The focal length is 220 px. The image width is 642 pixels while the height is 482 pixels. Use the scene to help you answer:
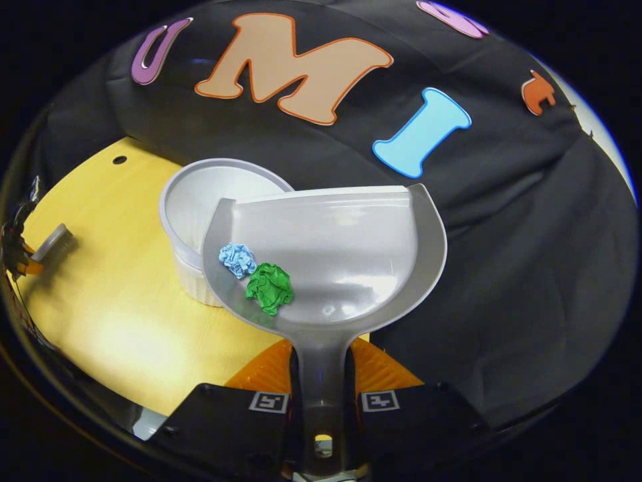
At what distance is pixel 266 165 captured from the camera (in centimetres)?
50.5

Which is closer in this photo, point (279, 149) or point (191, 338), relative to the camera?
point (191, 338)

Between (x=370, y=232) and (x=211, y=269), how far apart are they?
13.7cm

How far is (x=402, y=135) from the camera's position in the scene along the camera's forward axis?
0.408m

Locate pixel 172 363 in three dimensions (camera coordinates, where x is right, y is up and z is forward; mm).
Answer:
(-274, -251, 257)

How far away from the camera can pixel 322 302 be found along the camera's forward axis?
16.0 cm

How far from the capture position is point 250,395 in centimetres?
6.1

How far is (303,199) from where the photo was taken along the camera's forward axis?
19.9 cm

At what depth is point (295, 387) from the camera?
0.076 m

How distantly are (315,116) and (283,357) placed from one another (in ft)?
1.579

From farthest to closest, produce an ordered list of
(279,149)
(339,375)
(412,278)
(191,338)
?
(279,149)
(191,338)
(412,278)
(339,375)

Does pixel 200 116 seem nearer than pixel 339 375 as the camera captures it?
No

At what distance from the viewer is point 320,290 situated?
0.165 meters

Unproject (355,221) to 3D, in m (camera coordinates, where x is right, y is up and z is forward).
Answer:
(0.030, 0.019, 0.185)

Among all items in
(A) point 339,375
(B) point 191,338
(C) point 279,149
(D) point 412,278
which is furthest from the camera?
(C) point 279,149

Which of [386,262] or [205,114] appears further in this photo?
[205,114]

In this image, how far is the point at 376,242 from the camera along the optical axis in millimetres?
177

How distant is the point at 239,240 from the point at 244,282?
47 mm

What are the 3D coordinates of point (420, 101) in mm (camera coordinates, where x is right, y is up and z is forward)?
(213, 343, 330)

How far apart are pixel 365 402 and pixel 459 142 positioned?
571 millimetres

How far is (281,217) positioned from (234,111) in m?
0.390

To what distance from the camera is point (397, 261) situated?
16.8 cm

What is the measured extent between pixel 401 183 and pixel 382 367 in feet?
1.687
